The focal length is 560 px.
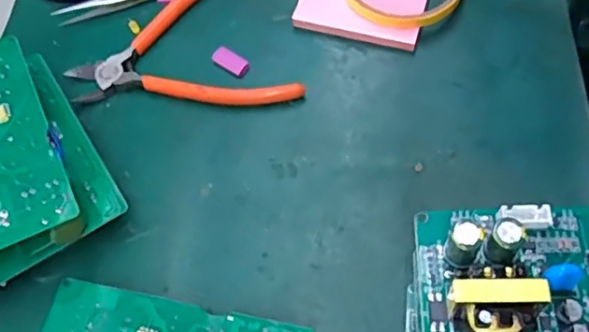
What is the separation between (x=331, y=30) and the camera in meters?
0.381

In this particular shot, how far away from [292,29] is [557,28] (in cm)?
18.0

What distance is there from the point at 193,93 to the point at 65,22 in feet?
0.387

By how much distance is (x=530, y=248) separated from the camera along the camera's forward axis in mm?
176

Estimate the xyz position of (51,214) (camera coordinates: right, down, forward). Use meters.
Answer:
(-0.120, 0.024, 0.291)

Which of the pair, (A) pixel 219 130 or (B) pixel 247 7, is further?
(B) pixel 247 7

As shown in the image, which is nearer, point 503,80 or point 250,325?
point 250,325

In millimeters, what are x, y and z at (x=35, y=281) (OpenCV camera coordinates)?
(-143, 64, 325)

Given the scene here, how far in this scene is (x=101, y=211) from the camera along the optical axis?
1.040 feet

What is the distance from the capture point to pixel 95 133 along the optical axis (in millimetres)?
368

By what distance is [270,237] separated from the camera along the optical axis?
1.063 feet

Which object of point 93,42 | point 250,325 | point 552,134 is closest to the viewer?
point 250,325

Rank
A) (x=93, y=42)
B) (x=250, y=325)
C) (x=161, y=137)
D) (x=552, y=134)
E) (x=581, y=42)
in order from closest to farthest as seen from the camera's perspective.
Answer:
(x=250, y=325)
(x=552, y=134)
(x=161, y=137)
(x=93, y=42)
(x=581, y=42)

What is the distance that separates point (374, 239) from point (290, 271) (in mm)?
51

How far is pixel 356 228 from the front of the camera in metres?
0.321

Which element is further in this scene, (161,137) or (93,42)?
(93,42)

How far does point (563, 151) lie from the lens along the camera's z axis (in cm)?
32.5

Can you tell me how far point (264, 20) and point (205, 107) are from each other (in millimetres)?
80

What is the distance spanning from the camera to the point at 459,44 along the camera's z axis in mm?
377

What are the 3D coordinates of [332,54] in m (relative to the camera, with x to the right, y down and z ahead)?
(0.027, -0.075, 0.379)

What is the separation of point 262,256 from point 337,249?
4.2 cm

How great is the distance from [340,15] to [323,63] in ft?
0.118

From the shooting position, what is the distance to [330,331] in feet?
0.963
